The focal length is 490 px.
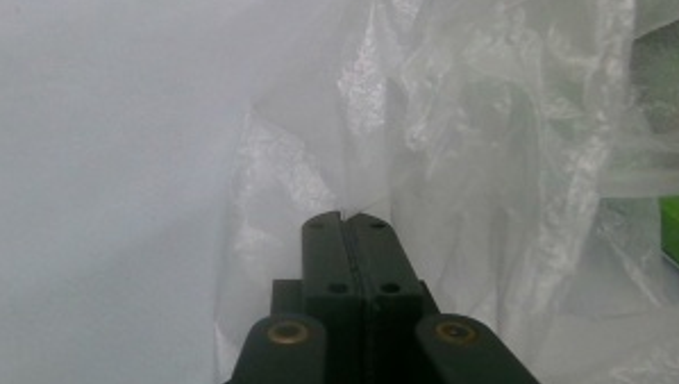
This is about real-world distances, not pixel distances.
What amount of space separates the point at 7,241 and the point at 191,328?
5.0 cm

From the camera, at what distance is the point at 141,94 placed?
138 millimetres

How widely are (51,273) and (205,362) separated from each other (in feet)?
0.14

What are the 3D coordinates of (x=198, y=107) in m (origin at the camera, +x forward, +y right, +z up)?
(0.140, -0.041, 0.024)

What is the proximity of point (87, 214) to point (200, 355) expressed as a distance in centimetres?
4.6

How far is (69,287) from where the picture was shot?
11.2 centimetres

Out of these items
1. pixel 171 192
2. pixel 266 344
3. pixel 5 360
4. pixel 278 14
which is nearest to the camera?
pixel 266 344

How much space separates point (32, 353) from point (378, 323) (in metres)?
0.08

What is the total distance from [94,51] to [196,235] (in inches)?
2.52

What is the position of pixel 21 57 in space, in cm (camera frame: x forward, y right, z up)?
(13.4, -9.0, 3.8)

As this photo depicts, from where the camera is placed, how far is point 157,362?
4.36 inches

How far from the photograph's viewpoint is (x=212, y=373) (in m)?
0.11

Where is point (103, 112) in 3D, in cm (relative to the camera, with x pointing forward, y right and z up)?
(13.3, -6.6, 2.2)

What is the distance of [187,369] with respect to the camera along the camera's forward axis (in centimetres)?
11.2

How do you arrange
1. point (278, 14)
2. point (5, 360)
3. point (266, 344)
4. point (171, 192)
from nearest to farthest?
1. point (266, 344)
2. point (5, 360)
3. point (171, 192)
4. point (278, 14)

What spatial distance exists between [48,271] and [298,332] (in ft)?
0.25

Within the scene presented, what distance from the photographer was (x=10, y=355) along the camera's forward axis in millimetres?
103

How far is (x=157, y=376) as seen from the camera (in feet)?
0.36

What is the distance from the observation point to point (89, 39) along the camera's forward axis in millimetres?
141

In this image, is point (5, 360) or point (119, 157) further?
point (119, 157)

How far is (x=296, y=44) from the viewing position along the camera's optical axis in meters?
0.16

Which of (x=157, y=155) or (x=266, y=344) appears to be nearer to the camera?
(x=266, y=344)

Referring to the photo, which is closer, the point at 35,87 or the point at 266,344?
the point at 266,344
